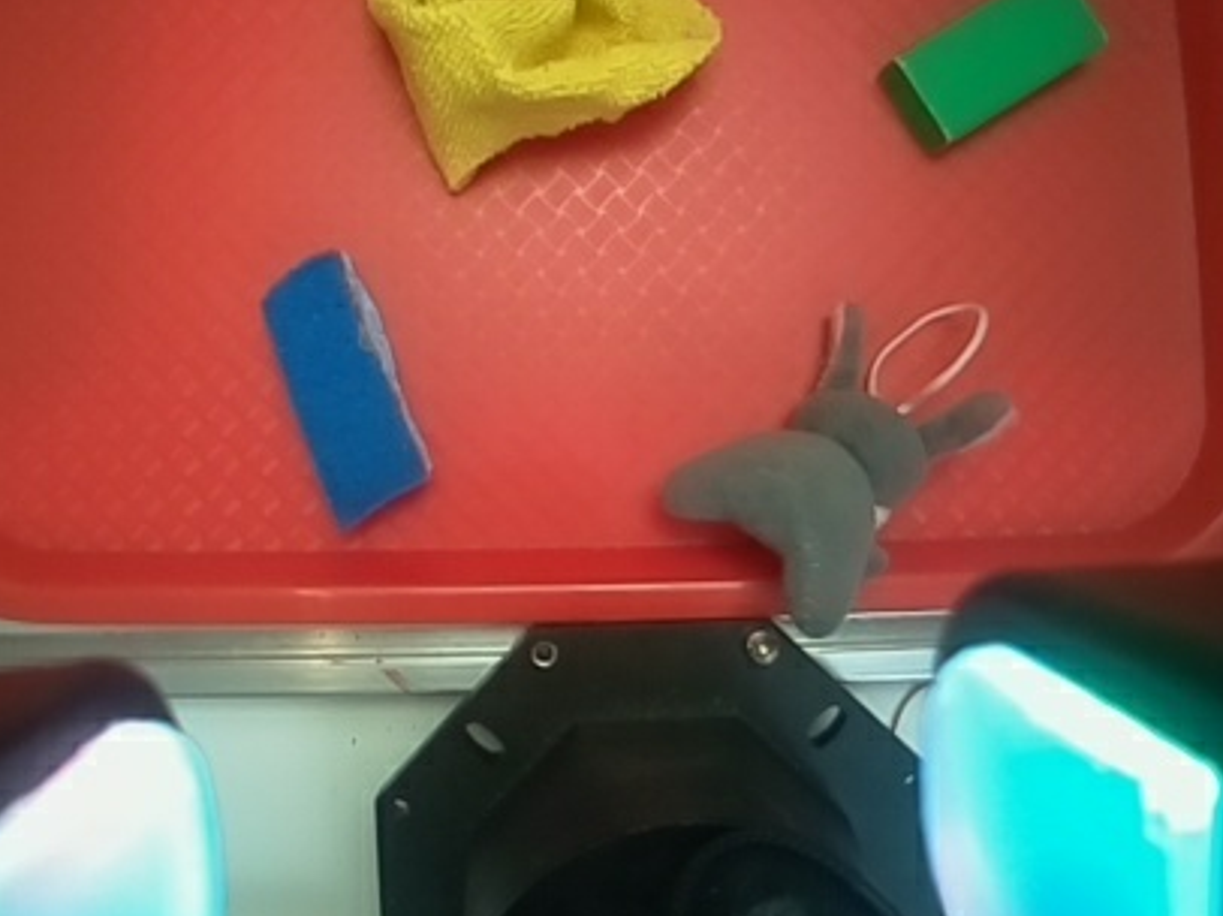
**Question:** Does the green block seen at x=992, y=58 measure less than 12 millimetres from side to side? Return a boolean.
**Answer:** False

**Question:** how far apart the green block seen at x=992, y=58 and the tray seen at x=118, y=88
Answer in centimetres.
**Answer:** I get 26.2 centimetres.

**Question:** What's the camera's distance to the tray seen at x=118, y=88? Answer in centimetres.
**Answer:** 29.9 centimetres from the camera.

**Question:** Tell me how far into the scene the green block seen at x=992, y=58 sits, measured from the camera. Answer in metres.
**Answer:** It's roughly 0.286 metres from the lens.

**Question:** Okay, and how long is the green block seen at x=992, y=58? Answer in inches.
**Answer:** I make the green block seen at x=992, y=58 about 2.6 inches.

